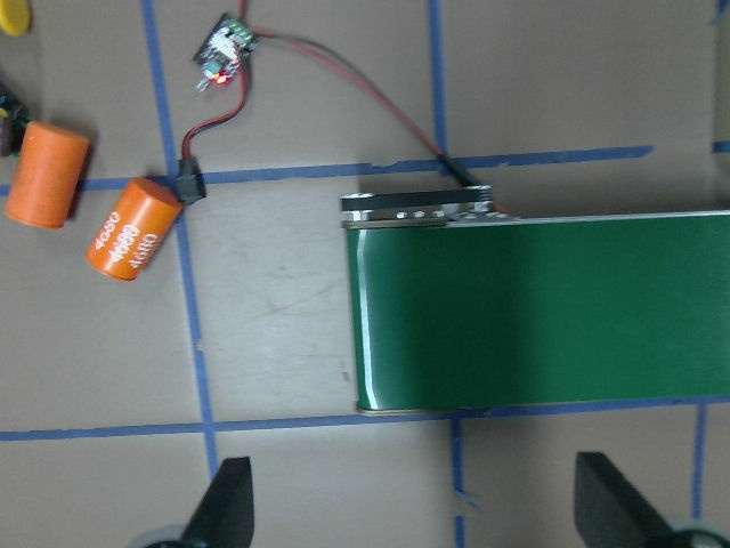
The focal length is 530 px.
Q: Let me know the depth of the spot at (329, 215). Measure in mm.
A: Around 463mm.
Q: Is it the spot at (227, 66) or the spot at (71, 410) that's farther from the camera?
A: The spot at (71, 410) is more distant.
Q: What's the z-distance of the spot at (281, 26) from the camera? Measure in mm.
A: Roughly 428mm.
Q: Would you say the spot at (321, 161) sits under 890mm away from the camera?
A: Yes
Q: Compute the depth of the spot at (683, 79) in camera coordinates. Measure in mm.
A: Roughly 441mm from the viewpoint.
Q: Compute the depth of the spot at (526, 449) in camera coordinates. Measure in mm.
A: It's roughly 513mm from the lens.
